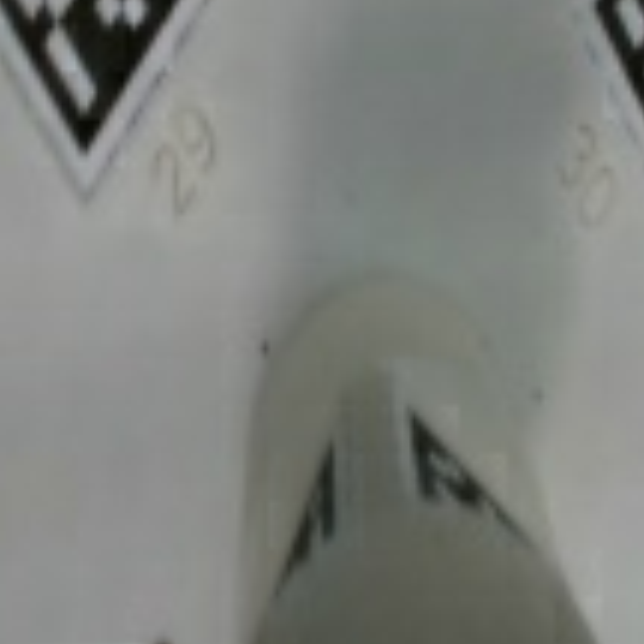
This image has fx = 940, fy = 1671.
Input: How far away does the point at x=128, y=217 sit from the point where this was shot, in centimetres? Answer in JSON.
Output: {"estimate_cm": 14.2}
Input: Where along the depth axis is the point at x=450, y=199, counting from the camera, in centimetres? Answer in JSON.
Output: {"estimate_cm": 14.3}
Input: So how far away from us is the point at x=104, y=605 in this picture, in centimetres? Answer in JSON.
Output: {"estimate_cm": 15.1}
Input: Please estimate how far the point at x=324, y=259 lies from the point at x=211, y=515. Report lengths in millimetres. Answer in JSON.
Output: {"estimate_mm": 29}
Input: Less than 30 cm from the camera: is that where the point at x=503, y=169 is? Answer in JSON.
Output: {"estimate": true}
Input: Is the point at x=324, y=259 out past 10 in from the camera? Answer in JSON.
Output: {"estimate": false}
